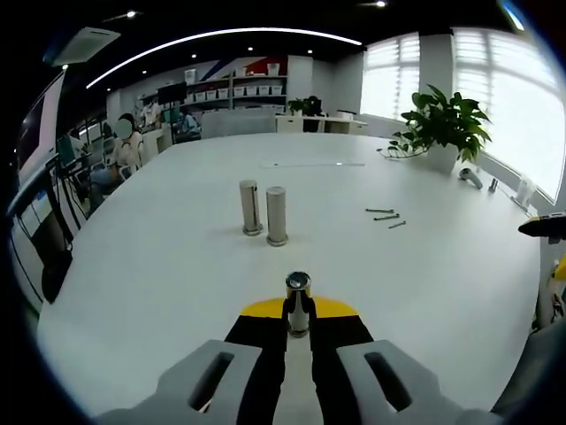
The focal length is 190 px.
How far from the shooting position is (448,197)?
1.203 feet

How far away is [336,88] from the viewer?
429.7 cm

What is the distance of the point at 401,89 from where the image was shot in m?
2.31

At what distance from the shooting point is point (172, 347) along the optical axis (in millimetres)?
98

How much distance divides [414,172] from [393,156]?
181 millimetres

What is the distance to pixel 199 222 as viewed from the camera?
9.56 inches

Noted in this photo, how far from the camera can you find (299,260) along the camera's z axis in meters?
0.20

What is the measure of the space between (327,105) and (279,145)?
16.881 ft

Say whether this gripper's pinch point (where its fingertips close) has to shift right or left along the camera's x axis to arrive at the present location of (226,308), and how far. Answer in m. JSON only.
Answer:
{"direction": "left", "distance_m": 0.063}

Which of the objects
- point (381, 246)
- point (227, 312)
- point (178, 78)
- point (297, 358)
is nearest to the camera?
point (297, 358)

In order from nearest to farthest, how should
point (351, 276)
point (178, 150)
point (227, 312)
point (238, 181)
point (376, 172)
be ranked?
point (227, 312) < point (351, 276) < point (238, 181) < point (376, 172) < point (178, 150)

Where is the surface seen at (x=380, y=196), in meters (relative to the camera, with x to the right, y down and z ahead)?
(0.166, -0.039, 0.337)

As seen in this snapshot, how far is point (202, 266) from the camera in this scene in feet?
0.58

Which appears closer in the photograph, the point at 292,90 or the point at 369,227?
the point at 369,227

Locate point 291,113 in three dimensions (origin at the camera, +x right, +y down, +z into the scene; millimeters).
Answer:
(-69, -1845, 3035)

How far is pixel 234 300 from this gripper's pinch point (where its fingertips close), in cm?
6.8

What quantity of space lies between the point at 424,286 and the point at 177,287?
0.845 ft

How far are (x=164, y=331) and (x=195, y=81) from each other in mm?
5678

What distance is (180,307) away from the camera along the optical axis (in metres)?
0.13

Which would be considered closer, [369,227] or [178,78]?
[369,227]

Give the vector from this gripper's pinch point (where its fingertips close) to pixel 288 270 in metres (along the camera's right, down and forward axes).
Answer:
(-0.010, -0.004, 0.067)

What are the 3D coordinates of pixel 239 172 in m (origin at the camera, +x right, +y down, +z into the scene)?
(-0.129, -0.101, 0.412)

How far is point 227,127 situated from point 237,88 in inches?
164.77

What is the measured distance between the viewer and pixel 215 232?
22.8cm

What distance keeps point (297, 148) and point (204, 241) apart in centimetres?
51.0

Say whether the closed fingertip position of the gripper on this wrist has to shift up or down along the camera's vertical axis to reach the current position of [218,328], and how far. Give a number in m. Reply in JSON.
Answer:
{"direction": "down", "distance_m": 0.032}

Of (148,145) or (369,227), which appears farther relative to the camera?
(148,145)
